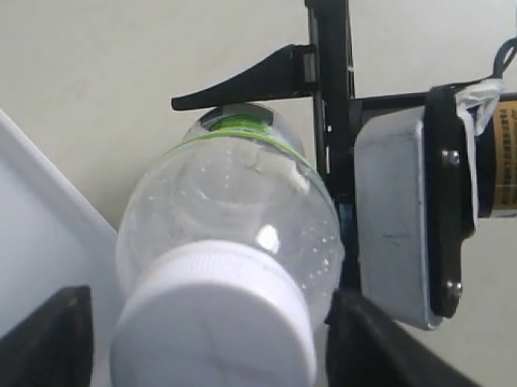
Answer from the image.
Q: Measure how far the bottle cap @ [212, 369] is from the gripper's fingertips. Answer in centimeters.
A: 2.8 cm
